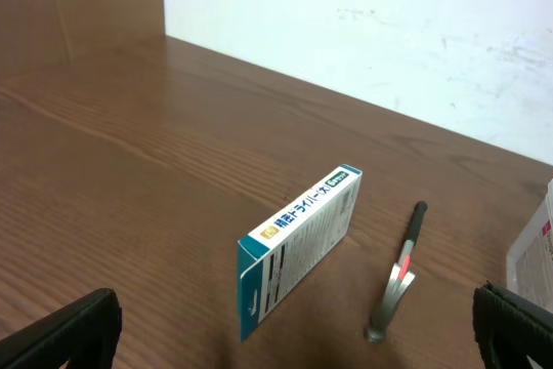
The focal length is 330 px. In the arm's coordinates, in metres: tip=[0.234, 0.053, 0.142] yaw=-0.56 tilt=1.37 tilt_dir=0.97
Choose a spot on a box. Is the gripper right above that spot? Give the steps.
Box: at (293, 239)
Where the gripper would land: below the picture
Offset right in the picture ≈ 0.008 m
Offset up in the picture ≈ 0.103 m
Picture right, in the arm's axes = (cos(yaw), sin(yaw)) = (cos(-0.56), sin(-0.56)) = (0.847, -0.531)
Picture up, in the arm's axes = (-sin(yaw), cos(yaw)) = (0.531, 0.847)
Move = offset right · picture right + offset up · picture up = 0.008 · (0.847, -0.531) + 0.103 · (0.531, 0.847) = (0.061, 0.083) m
New position = tip + move = (0.234, 0.053) + (0.061, 0.083) = (0.295, 0.136) m
Distance to move = √(0.061² + 0.083²) = 0.103 m
Lined up (within 0.02 m)? 0.103 ≥ 0.02, so no
